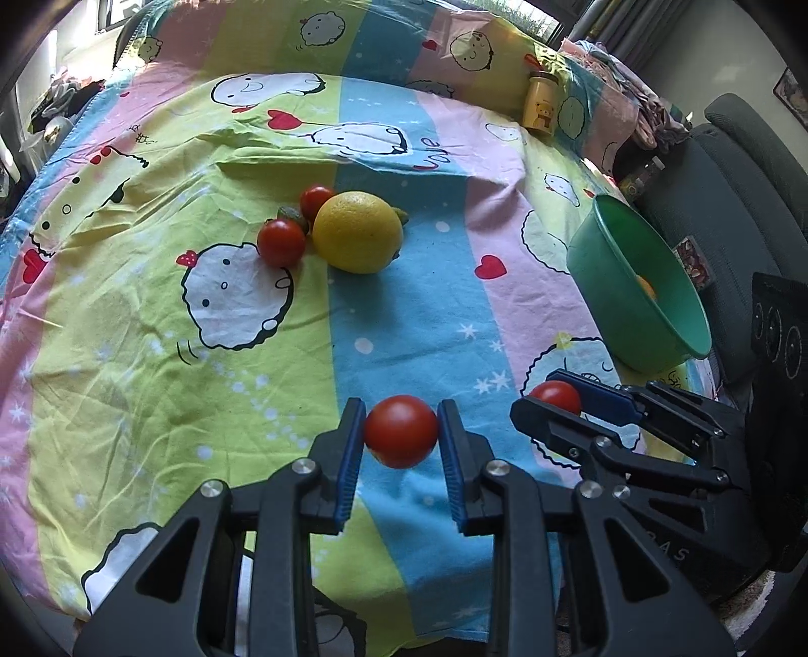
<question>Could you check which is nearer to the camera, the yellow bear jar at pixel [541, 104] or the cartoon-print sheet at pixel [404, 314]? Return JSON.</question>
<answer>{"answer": "cartoon-print sheet"}</answer>
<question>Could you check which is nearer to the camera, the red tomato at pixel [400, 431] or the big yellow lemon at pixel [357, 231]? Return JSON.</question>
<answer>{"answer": "red tomato"}</answer>
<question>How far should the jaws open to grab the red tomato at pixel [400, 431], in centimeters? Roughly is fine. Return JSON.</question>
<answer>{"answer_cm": 3}</answer>
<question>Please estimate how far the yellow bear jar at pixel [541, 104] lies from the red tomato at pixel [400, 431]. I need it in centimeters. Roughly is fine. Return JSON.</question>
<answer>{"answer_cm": 63}</answer>
